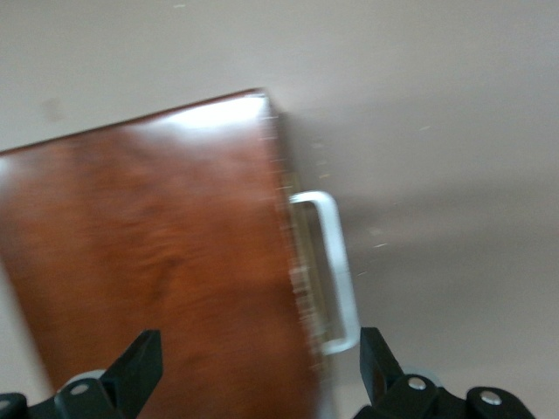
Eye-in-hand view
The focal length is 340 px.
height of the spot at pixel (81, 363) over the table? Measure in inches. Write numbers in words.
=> eight inches
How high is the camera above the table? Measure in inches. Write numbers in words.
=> eighteen inches
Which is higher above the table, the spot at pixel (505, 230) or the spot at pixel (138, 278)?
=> the spot at pixel (138, 278)
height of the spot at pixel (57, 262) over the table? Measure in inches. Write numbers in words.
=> eight inches
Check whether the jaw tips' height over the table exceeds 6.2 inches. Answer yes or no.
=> yes
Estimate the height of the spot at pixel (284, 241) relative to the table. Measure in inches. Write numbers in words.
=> eight inches
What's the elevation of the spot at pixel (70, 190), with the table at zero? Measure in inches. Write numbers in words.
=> eight inches
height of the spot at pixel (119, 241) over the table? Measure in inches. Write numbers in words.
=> eight inches
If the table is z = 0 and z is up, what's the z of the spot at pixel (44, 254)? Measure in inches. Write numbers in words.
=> eight inches
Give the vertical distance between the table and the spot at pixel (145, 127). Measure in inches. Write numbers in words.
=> eight inches
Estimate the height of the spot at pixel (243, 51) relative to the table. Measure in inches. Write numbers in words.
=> zero inches
